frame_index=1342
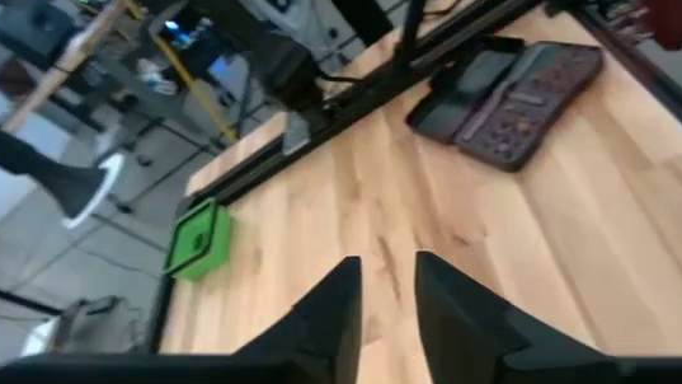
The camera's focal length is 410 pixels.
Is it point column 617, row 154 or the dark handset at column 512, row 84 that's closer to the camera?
Point column 617, row 154
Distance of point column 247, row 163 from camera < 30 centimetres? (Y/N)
N
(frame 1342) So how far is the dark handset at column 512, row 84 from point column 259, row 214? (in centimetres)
44.0 centimetres
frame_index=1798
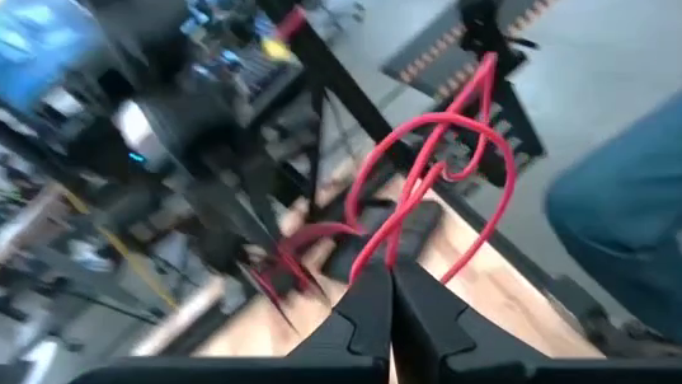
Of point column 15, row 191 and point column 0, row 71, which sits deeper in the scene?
Point column 15, row 191
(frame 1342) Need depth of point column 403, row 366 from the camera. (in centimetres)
38.8 centimetres
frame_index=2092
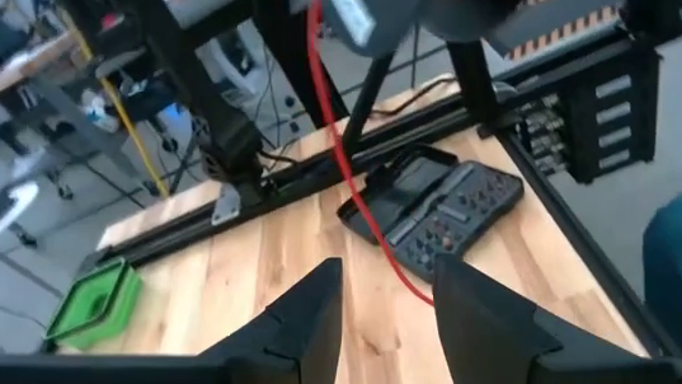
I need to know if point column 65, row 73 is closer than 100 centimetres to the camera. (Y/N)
N
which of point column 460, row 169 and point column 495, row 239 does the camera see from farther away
Point column 460, row 169
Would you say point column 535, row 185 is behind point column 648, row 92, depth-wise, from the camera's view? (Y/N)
N
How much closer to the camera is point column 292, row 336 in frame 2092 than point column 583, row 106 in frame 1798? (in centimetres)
156.5 centimetres
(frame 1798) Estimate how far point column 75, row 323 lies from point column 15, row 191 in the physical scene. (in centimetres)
119.4 centimetres
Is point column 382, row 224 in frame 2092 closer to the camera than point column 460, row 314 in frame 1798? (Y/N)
N
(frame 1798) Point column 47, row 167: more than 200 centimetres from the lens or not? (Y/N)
N
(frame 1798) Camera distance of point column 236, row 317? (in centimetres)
81.9 centimetres
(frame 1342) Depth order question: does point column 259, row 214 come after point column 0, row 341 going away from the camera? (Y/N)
N
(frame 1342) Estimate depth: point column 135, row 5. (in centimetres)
97.5 centimetres
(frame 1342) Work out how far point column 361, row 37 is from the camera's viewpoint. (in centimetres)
104.8 centimetres
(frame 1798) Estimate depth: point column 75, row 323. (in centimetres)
351.1 centimetres
